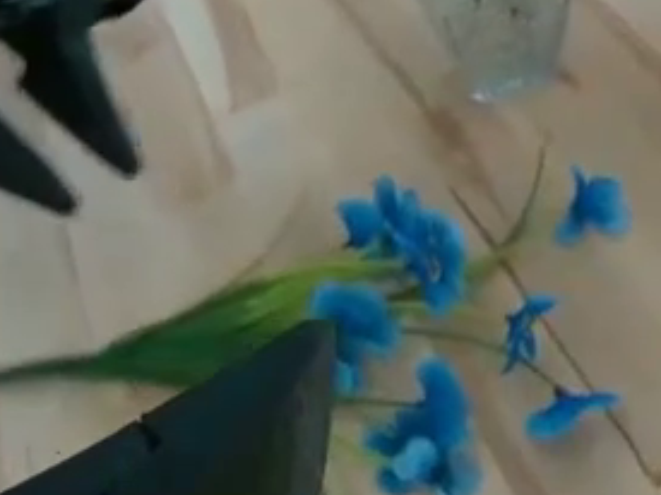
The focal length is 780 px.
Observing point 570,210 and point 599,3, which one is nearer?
point 570,210

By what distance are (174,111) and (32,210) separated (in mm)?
89

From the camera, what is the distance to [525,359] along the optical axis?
11.78 inches

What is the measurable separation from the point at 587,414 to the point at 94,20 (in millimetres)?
251

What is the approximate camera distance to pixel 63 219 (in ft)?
1.410

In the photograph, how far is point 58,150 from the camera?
1.534ft

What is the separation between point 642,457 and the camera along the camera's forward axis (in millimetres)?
262

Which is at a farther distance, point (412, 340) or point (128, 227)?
point (128, 227)

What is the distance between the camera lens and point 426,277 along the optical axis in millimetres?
321

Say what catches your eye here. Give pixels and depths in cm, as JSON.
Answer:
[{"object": "blue heads", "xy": [354, 315], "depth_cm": 31.1}]

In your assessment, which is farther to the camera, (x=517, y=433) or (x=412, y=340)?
(x=412, y=340)

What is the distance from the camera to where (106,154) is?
1.101ft

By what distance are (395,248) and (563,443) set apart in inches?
4.20

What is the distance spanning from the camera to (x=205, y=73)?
0.470 m

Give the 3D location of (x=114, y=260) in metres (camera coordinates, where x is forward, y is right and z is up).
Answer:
(0.402, -0.101, -0.006)

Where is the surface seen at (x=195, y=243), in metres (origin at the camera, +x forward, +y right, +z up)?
(0.392, -0.062, 0.002)

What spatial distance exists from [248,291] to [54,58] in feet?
0.403

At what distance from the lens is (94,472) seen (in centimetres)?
7.0
